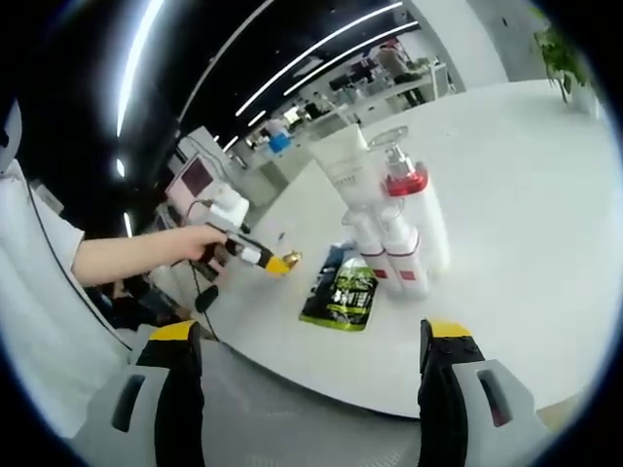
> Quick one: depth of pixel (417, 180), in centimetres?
14.8 centimetres
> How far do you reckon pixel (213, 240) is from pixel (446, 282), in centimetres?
36.0 centimetres
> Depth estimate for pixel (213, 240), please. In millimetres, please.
341 millimetres
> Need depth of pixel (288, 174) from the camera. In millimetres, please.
3111 millimetres
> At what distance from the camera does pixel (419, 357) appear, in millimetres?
153 millimetres
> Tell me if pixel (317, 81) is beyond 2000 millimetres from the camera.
Yes
